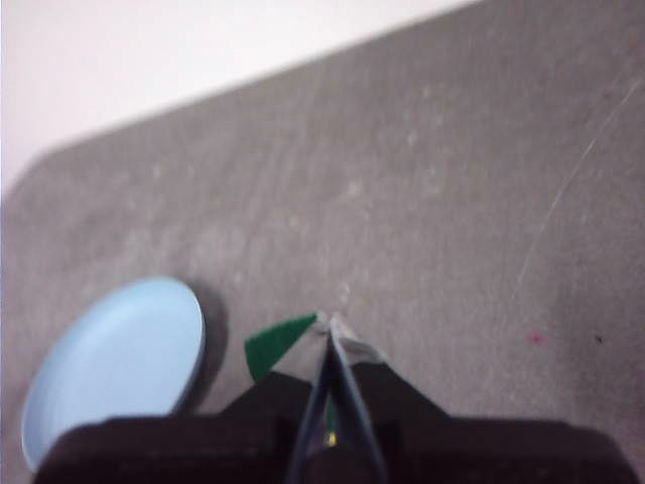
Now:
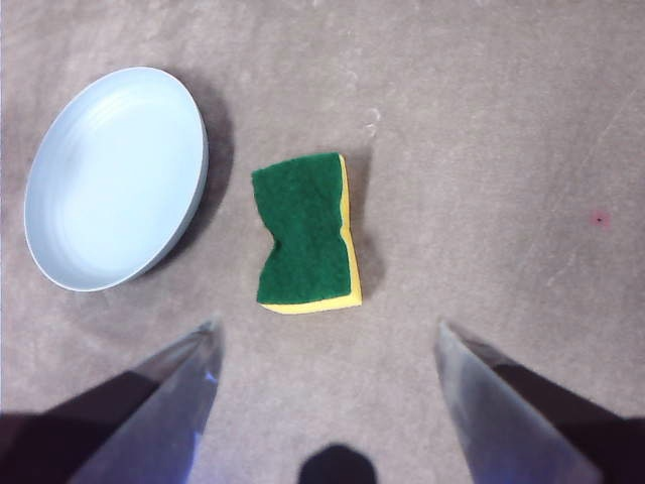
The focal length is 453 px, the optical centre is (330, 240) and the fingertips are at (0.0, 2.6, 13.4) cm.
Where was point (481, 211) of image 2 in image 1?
[442, 348]
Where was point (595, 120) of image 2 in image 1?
[511, 268]
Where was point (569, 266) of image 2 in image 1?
[524, 380]
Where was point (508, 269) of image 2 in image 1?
[475, 392]
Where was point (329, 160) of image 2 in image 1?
[309, 319]
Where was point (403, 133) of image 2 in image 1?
[369, 299]
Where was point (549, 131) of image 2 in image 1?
[480, 281]
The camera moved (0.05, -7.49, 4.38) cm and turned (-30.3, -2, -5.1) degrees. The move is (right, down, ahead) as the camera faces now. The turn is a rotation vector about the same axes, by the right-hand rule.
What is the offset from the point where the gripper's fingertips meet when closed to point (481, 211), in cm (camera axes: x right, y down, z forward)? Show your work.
Same point in image 1: (442, 348)
Lens distortion: small
With the camera's turn undone = (442, 348) rotated by (30.3, 2, 5.1) degrees = (461, 113)
Disparity in y = 113 - 211 = -98 px
Pixels from centre = 113 - 240 = -127 px
Depth = (focal length × move down - pixels from centre × move ahead) / disparity = (453 × (-7.49) - (-127) × 4.38) / (-98) = (-3392.97 - (-556.26)) / (-98) = -2836.71 / (-98) = 28.9 cm
Right of the camera = (x - centre x) × depth / focal length = (481 - 330) × 28.9 / 453 = 9.6 cm
Down from the camera = (y - centre y) × depth / focal length = (211 - 240) × 28.9 / 453 = -1.9 cm
Offset = (right, down, depth) - fingertips = (9.6, -1.9, 28.9) - (0.0, 2.6, 13.4) = (9.6, -4.5, 15.5) cm
Between the fingers? no
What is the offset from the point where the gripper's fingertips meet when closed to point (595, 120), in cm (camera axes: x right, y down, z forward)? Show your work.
Same point in image 1: (511, 268)
Lens distortion: small
With the camera's turn undone = (511, 268) rotated by (30.3, 2, 5.1) degrees = (559, 30)
Disparity in y = 30 - 120 = -90 px
Pixels from centre = 30 - 240 = -210 px
Depth = (focal length × move down - pixels from centre × move ahead) / disparity = (453 × (-7.49) - (-210) × 4.38) / (-90) = (-3392.97 - (-919.8)) / (-90) = -2473.17 / (-90) = 27.5 cm
Right of the camera = (x - centre x) × depth / focal length = (595 - 330) × 27.5 / 453 = 16.1 cm
Down from the camera = (y - centre y) × depth / focal length = (120 - 240) × 27.5 / 453 = -7.3 cm
Offset = (right, down, depth) - fingertips = (16.1, -7.3, 27.5) - (0.0, 2.6, 13.4) = (16.1, -9.9, 14.1) cm
Between the fingers? no
